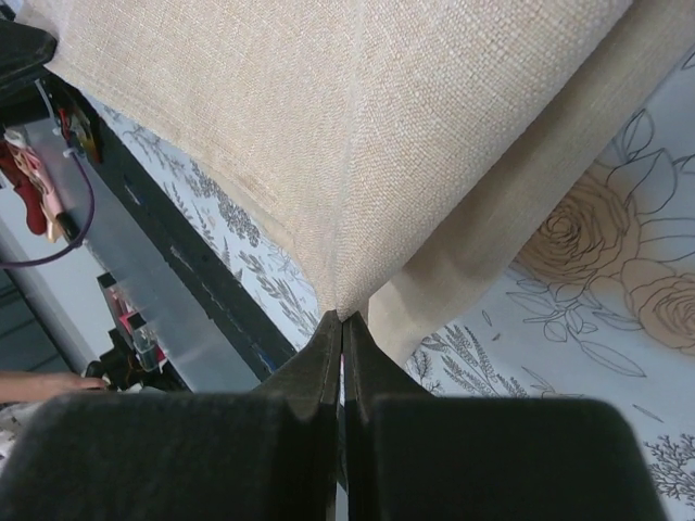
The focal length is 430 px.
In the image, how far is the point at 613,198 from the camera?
0.386 ft

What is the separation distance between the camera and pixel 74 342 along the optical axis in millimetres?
2107

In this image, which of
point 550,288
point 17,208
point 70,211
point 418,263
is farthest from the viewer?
point 17,208

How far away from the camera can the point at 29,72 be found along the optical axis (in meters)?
0.192

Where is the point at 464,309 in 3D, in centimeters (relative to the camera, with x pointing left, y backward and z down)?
(-4.8, -17.6, 1.8)

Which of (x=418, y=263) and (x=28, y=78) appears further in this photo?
(x=28, y=78)

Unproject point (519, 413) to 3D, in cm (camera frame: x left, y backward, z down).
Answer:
(-1.3, -3.3, 1.1)

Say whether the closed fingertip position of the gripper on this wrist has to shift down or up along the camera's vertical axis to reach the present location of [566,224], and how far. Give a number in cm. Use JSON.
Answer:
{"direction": "up", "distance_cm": 3.2}

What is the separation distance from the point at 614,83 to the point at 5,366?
100.39 inches

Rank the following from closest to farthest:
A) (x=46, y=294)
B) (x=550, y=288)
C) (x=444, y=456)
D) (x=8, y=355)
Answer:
1. (x=444, y=456)
2. (x=550, y=288)
3. (x=8, y=355)
4. (x=46, y=294)

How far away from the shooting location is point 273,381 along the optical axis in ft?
0.279

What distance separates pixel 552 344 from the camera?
15.7 cm

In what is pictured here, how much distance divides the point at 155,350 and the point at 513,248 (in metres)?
0.931

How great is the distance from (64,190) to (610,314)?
2.857ft

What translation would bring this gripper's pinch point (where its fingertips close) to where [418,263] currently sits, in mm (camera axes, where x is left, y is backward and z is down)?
(-30, -25, -20)

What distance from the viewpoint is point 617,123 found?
108 millimetres

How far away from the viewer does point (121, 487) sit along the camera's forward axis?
30 mm

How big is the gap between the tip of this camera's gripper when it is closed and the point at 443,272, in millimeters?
46

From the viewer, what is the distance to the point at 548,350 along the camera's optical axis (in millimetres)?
159

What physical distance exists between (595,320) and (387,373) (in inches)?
3.54

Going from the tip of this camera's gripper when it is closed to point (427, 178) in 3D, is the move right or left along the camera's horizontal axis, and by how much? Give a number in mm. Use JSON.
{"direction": "right", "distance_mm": 22}

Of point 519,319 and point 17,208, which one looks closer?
point 519,319

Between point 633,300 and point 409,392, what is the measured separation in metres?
0.090

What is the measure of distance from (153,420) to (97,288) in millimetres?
2591

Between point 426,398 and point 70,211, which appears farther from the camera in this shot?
point 70,211

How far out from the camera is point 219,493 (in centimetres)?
2.9

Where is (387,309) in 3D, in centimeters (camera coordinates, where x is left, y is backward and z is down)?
(-1.8, -20.1, 2.1)
